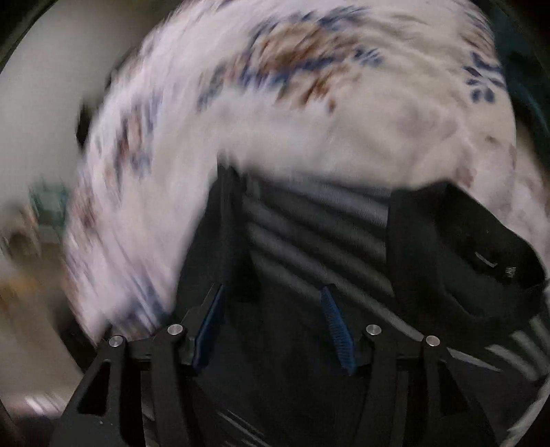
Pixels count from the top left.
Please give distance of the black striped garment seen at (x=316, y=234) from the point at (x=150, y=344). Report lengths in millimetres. 137mm or so.
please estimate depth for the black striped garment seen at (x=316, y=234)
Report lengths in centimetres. Somewhere near 16.5cm.
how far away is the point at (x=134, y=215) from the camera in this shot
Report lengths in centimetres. The point at (x=134, y=215) sits about 28.0cm away.
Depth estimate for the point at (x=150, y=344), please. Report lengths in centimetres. Estimated at 6.8cm.
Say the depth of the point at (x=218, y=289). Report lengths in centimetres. 10.8cm, roughly.
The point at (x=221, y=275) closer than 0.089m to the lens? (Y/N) N
